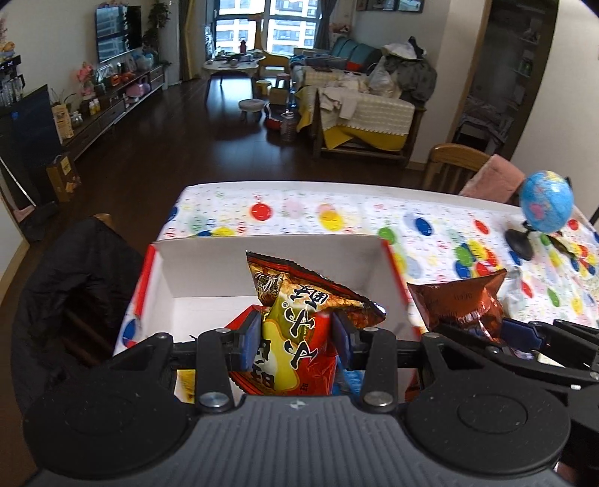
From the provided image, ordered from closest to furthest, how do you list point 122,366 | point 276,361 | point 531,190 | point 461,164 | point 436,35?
point 122,366
point 276,361
point 531,190
point 461,164
point 436,35

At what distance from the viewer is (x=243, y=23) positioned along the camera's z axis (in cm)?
337.2

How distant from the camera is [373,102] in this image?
5.498ft

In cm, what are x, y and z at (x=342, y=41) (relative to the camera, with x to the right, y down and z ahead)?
(65.3, -299.0, 318.0)

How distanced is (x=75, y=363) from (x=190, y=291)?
0.24 meters

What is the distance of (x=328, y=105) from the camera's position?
168.5 centimetres

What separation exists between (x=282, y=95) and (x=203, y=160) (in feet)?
4.07

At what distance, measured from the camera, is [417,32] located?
5.456ft

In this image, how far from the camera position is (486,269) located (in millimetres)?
456

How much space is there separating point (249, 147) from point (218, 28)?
10.378 feet

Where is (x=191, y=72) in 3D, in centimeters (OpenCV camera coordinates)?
(-170.5, -286.2, 365.6)

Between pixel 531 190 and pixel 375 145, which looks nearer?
pixel 531 190

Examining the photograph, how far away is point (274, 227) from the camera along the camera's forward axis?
476 mm

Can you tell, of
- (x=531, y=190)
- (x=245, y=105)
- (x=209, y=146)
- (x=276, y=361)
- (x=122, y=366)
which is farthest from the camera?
(x=245, y=105)

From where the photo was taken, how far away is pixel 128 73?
2379 mm

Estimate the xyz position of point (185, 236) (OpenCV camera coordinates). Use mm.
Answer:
(-187, -23, 444)

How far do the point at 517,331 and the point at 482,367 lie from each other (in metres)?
0.12

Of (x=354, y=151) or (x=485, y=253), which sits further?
(x=354, y=151)

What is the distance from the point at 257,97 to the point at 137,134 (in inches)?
59.23

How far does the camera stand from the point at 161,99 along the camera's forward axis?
307.2 cm

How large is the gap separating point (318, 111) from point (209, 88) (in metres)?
2.13

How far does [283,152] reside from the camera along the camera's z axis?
2.15m
